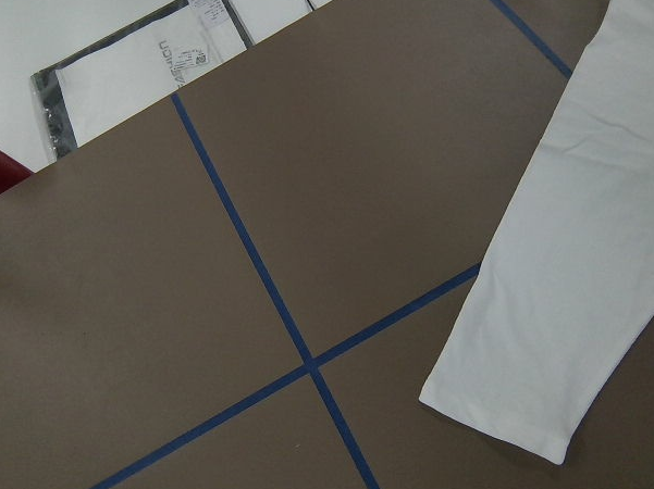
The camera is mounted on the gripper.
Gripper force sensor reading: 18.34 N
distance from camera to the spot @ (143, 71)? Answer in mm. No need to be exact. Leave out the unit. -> 769
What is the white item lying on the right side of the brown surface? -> A piece of white fabric, possibly a sleeve or trouser leg
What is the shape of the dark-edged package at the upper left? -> Flat and rectangular
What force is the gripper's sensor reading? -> 18.34 N
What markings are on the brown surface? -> It has straight dark blue lines running across it, two of which cross each other.
